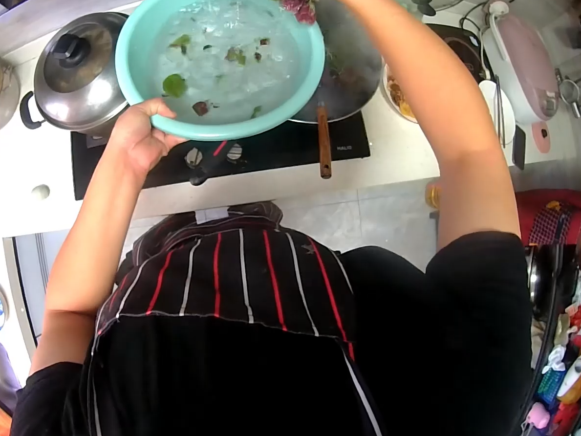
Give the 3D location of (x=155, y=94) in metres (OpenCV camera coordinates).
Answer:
(-0.198, -0.190, 0.395)

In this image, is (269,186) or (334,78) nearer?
(334,78)

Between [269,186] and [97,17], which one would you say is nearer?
[97,17]

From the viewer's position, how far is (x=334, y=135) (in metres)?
0.74

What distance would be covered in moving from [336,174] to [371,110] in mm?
195

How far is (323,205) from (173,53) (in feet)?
3.66

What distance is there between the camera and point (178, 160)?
0.68m

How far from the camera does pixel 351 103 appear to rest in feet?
1.91

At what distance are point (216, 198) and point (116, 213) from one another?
40.9cm

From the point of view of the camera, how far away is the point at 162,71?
0.41 m

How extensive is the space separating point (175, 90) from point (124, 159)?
0.548 ft

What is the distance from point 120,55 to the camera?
32.1cm

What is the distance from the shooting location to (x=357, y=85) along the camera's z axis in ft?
1.85

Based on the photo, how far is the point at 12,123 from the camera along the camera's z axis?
580mm

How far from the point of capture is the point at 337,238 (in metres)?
1.57

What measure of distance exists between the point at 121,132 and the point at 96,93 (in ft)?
0.86

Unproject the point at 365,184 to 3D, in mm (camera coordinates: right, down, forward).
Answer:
(198, -84, 763)

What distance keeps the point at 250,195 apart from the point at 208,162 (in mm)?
234

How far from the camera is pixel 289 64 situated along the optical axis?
0.41m

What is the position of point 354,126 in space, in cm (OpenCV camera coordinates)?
(17.2, -23.0, 73.9)
